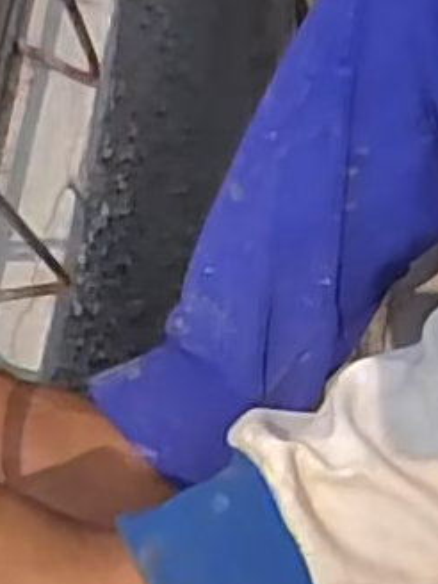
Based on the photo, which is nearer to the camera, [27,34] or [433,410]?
[433,410]

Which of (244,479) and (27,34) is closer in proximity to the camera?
(244,479)

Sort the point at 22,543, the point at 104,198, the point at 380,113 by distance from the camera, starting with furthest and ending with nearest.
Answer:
1. the point at 104,198
2. the point at 380,113
3. the point at 22,543

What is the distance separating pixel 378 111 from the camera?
574 mm

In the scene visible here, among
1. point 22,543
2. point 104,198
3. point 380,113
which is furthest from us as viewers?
point 104,198

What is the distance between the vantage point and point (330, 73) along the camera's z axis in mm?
585

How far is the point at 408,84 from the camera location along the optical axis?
1.863 ft

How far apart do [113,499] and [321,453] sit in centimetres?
24.8

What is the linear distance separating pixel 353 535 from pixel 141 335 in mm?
595

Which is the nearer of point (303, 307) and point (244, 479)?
point (244, 479)

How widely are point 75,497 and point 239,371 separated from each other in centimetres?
11.6

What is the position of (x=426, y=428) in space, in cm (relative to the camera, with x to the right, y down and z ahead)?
(7.6, 5.0, 39.1)

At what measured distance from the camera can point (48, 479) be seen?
61.5cm

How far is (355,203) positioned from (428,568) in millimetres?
241

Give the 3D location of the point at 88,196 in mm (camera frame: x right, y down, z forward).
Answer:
(-94, -69, 794)

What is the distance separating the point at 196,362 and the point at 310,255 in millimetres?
88

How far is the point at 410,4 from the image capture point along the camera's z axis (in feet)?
1.860

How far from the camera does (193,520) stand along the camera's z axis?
0.390 metres

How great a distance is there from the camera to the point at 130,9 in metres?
0.890

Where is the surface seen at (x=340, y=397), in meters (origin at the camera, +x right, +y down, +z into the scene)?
(0.048, 0.042, 0.421)

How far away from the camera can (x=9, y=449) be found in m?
0.612

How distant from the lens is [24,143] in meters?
0.794

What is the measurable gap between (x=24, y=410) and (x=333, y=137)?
0.230m
